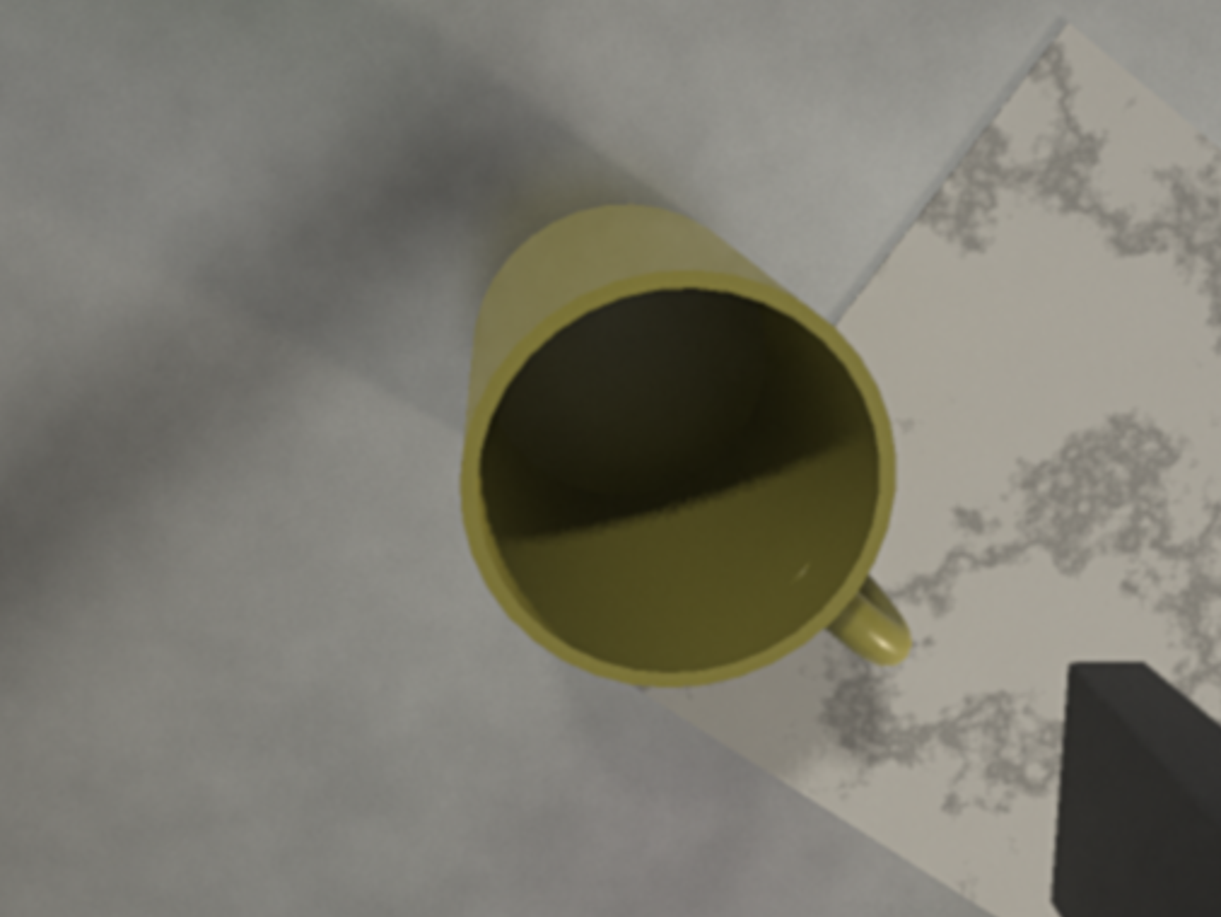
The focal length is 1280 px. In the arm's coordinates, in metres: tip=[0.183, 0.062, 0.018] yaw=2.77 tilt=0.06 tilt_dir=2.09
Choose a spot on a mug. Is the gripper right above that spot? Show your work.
Mug: at (672, 457)
Spot straight below the gripper: (482, 441)
Error right in the picture ~ 0.047 m
Error up in the picture ~ -0.035 m
Picture right, in the arm's axes = (cos(yaw), sin(yaw)) = (cos(2.77), sin(2.77)) = (-0.932, 0.363)
Picture up, in the arm's axes = (-sin(yaw), cos(yaw)) = (-0.363, -0.932)
Move = error right * picture right + error up * picture up = 0.047 * (-0.932, 0.363) + (-0.035) * (-0.363, -0.932) = (-0.031, 0.050) m
Goal = tip + move = (0.183, 0.062) + (-0.031, 0.050) = (0.152, 0.112) m
Length of the move = sqrt((-0.031)**2 + 0.050**2) = 0.059 m
Lined up (within 0.02 m)? 0.059 >= 0.02, so no
